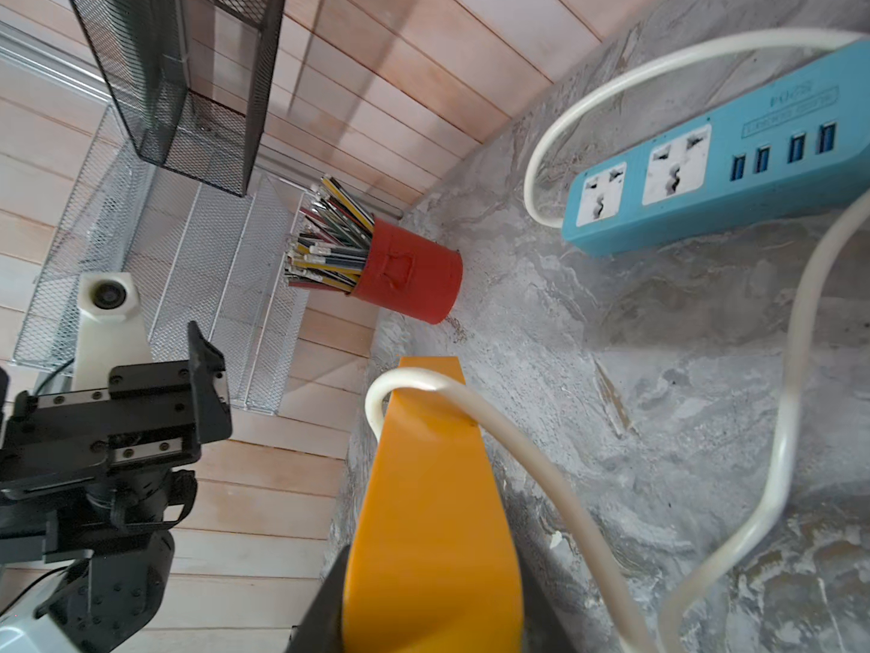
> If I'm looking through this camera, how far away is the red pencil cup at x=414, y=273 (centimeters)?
44.7 centimeters
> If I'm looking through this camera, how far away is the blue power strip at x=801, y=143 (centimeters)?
16.9 centimeters
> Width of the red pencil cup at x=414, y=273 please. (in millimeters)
112 millimeters
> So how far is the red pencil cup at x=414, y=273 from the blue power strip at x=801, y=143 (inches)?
13.0 inches
